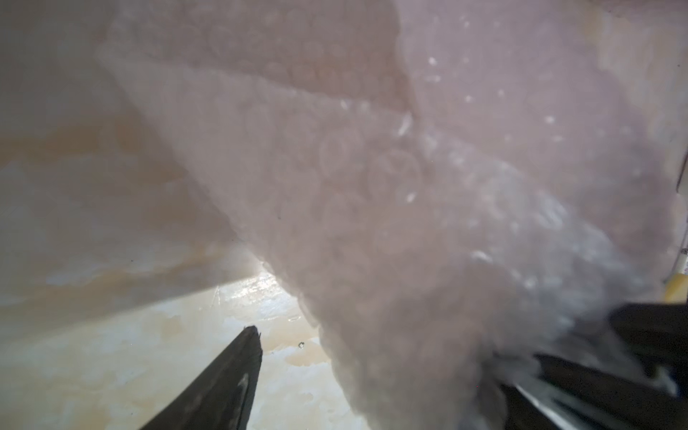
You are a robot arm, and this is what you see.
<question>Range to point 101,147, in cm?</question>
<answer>8.2</answer>
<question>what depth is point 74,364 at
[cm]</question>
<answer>9.6</answer>
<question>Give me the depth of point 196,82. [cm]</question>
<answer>8.9</answer>
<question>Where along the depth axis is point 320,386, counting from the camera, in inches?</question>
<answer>5.9</answer>
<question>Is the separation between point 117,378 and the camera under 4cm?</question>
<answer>No</answer>
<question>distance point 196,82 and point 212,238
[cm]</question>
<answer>5.8</answer>
